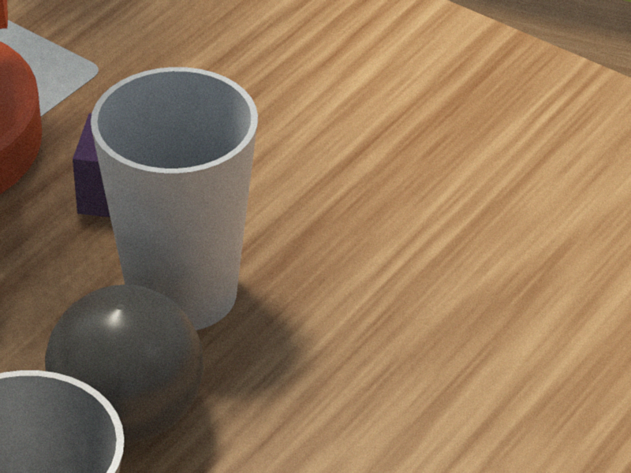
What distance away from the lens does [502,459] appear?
3.304ft

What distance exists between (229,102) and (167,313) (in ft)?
0.375

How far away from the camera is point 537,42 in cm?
124.0

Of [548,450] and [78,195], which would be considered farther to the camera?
[78,195]

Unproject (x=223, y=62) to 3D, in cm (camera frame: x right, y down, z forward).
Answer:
(-5.1, -9.7, 122.3)

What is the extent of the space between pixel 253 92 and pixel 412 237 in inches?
5.68

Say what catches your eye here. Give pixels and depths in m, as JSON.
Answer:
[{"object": "cup", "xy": [182, 206], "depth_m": 0.999}]

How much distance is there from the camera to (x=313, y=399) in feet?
3.392

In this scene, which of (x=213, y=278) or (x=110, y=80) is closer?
(x=213, y=278)

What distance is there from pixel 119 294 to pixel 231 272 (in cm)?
8.6

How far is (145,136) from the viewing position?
41.45 inches

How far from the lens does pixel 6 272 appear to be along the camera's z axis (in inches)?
43.15

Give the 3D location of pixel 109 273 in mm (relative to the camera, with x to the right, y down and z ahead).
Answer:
(-103, 19, 1096)

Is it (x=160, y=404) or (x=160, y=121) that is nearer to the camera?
(x=160, y=404)

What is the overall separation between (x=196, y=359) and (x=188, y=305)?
69 mm

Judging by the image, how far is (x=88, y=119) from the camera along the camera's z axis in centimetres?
112.7

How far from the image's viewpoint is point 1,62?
45.82 inches

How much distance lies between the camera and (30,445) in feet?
3.146
